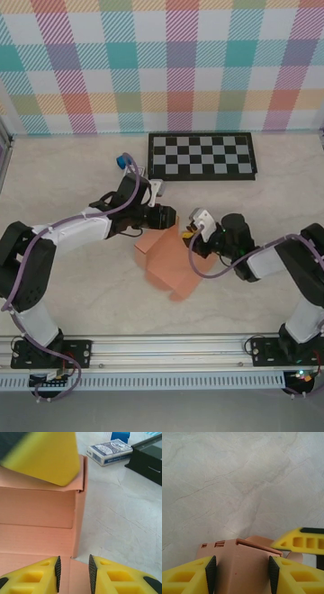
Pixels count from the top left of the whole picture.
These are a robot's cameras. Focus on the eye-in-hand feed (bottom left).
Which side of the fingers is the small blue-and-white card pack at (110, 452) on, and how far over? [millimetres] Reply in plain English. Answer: To line the gripper up with the small blue-and-white card pack at (110, 452), it needs to move 75 millimetres right.
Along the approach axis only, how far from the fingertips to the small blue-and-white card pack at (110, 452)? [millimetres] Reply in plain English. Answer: Counting only the direction the gripper points, the small blue-and-white card pack at (110, 452) is ahead of the jaw tips by 237 millimetres.
